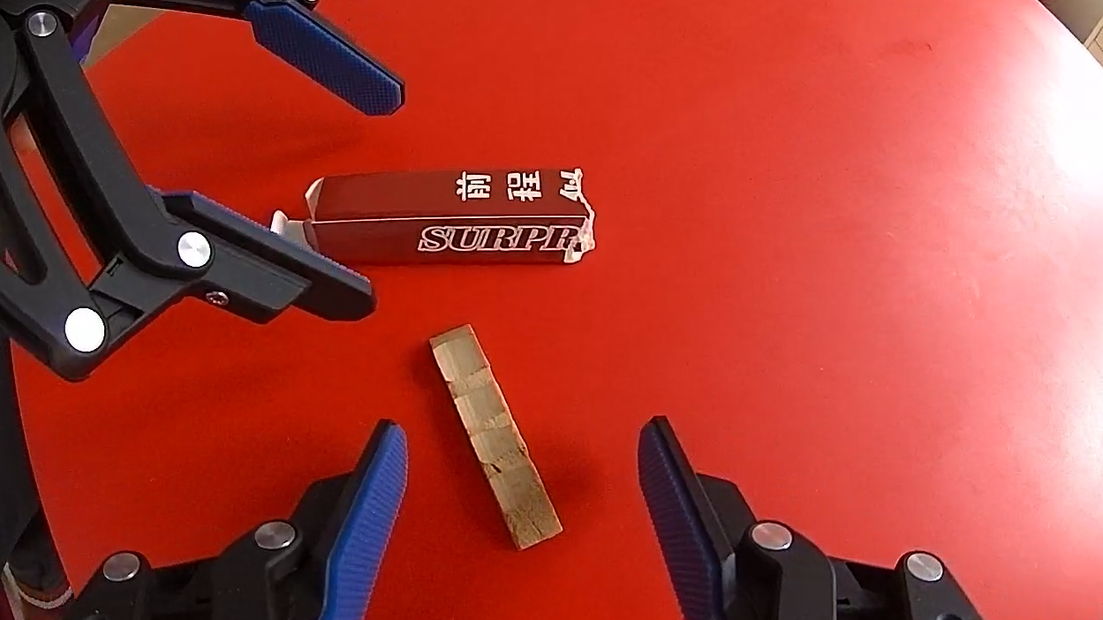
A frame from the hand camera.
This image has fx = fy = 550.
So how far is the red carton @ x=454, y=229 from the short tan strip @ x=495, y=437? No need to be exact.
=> 57 mm
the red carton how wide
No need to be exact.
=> 27 mm
